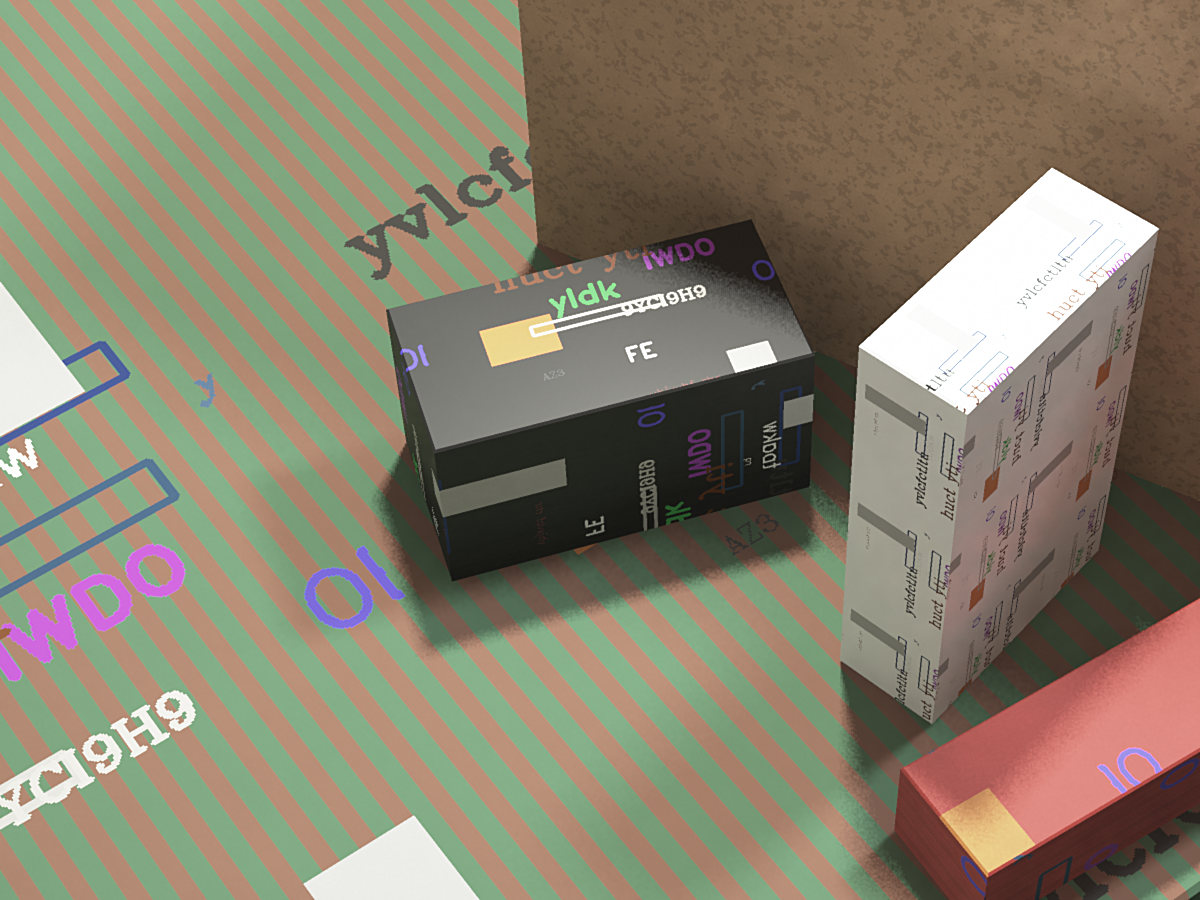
Input: Give an estimate of the distance between the spot at x=827, y=330 and the box near x=989, y=440.
Output: About 7.6 inches.
Input: Find the distance between the spot at x=739, y=807 and the camera.
Output: About 32.5 inches.
Input: Less than 13 inches between the lens and the box near x=989, y=440? Yes or no?
Output: No.
Input: Is the spot at x=866, y=629 less than 46 inches from the camera? Yes or no?
Output: Yes.
Input: What's the depth to the spot at x=1001, y=767?
Output: About 31.0 inches.
Input: From the camera, how far is the spot at x=1118, y=451?
Output: About 35.3 inches.
